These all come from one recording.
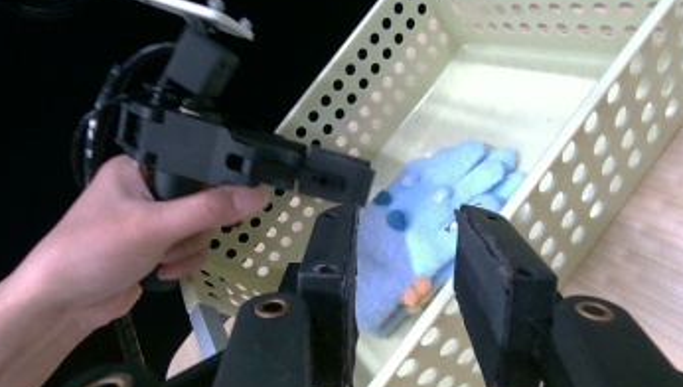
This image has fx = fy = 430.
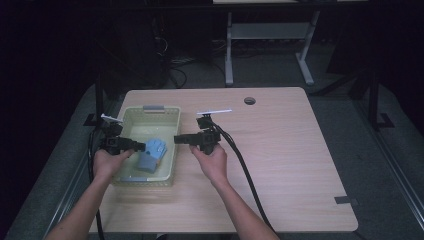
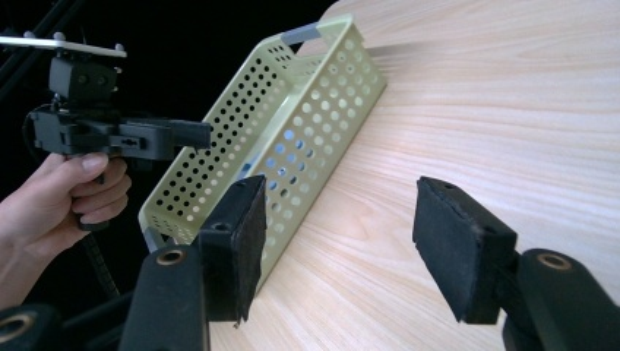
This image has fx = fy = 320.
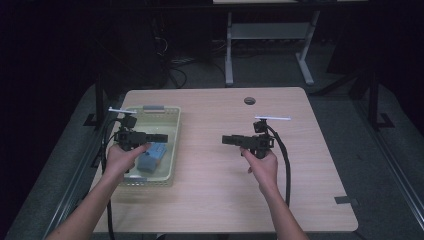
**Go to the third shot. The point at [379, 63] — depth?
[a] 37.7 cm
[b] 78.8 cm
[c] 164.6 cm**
a

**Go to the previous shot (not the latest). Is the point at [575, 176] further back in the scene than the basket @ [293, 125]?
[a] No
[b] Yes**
a

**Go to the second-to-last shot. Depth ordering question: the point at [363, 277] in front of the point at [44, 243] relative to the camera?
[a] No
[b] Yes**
b

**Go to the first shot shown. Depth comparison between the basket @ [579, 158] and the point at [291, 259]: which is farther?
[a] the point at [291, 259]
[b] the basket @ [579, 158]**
a

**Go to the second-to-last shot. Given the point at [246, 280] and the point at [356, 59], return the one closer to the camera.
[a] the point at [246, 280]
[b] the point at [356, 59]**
a

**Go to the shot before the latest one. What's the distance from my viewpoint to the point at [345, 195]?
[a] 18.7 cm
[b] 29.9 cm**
b

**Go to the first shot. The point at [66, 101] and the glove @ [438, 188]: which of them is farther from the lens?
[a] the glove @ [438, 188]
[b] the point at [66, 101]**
b

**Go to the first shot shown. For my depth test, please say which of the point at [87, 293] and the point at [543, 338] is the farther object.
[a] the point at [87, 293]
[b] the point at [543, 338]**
a

